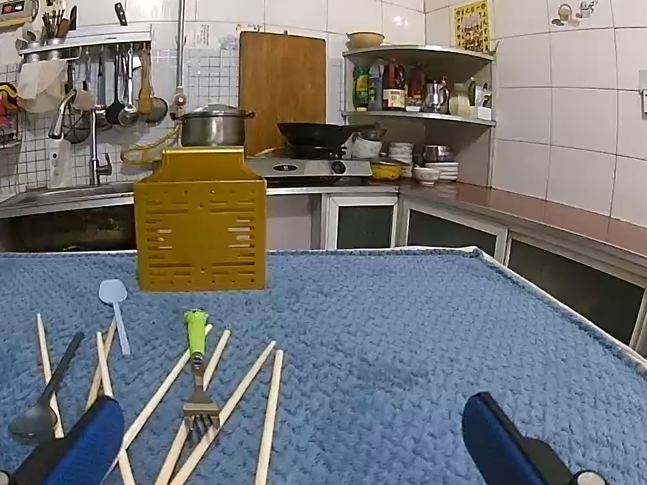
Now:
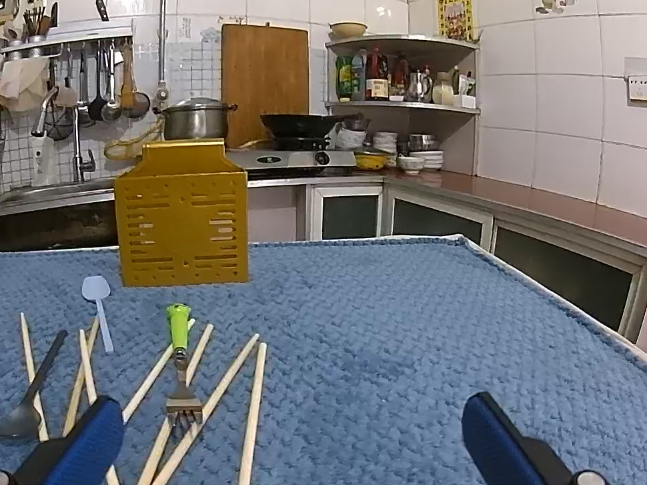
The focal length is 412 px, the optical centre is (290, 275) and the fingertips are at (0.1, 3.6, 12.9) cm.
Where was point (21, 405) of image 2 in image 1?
[36, 405]
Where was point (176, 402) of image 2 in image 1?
[193, 406]
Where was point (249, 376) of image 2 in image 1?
[265, 383]
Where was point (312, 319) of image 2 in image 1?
[328, 327]
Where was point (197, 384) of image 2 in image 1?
[213, 389]
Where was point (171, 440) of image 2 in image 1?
[187, 444]
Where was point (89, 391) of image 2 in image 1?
[106, 393]
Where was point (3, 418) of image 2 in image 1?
[18, 417]
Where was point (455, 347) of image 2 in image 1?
[468, 358]
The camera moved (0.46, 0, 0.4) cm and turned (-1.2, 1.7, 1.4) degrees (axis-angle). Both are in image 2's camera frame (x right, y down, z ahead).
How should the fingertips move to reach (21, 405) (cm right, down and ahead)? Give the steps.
In image 1: (36, 405)
Lens distortion: too large to triangulate
Estimated depth ≈ 23.6 cm
Right of the camera ≈ -19.2 cm
Down from the camera ≈ 9.3 cm
Offset = (right, down, depth) − fingertips = (-19.2, 9.3, 23.6) − (0.1, 3.6, 12.9) = (-19.3, 5.7, 10.7) cm
Would closing now pinch that exact spot? no
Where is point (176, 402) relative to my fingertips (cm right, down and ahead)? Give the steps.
In image 1: (193, 406)
Lens distortion: small
Without the rotation = (193, 406) rotated by (1.2, -1.7, -1.4) degrees = (184, 400)
Shift in x = 184 − 176 = 8 px, too small to triangulate
Estimated depth ≈ 25.7 cm
Right of the camera ≈ -7.6 cm
Down from the camera ≈ 8.4 cm
Offset = (right, down, depth) − fingertips = (-7.6, 8.4, 25.7) − (0.1, 3.6, 12.9) = (-7.7, 4.8, 12.8) cm
Would closing now pinch that exact spot? no
